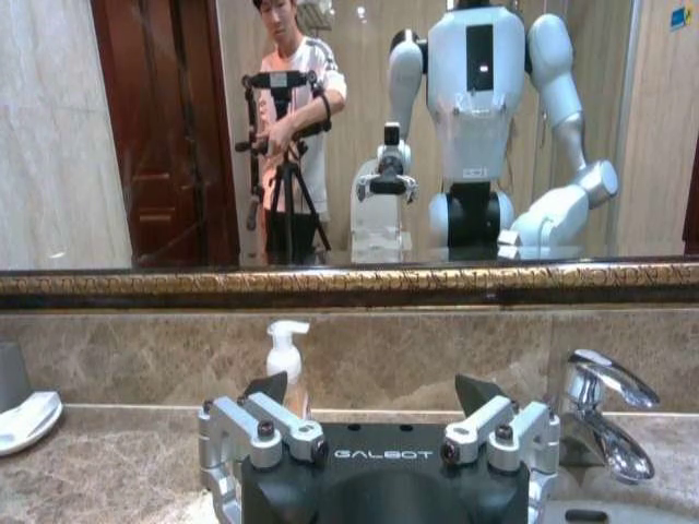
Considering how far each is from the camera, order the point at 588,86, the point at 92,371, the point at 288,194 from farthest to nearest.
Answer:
the point at 588,86 → the point at 288,194 → the point at 92,371

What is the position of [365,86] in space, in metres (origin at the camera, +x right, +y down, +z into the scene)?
(0.109, -0.965, 2.478)

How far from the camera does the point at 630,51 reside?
1758 millimetres

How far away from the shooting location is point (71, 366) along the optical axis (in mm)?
568

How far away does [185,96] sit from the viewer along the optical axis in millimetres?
1581

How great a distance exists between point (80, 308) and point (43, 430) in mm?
138

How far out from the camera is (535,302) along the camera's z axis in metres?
0.535

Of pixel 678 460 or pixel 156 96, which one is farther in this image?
pixel 156 96

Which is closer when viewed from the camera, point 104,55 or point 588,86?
point 104,55

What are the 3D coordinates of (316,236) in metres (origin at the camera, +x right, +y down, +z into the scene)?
(-0.147, -0.110, 1.551)

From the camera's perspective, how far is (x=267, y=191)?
4.893 feet

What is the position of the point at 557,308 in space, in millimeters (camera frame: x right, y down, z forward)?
(316, 43, 534)

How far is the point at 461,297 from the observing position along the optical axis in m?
0.541

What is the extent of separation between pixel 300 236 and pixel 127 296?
3.266 ft

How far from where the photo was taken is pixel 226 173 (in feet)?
5.403

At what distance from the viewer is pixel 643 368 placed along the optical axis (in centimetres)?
53.2

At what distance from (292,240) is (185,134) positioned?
24.68 inches

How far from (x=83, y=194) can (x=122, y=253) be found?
0.163m

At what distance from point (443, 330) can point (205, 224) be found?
56.04 inches

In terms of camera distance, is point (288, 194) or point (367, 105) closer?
point (288, 194)

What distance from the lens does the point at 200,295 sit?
1.802ft

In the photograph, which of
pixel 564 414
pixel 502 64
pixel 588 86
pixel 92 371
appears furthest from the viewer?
pixel 588 86

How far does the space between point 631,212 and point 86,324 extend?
87.18 inches
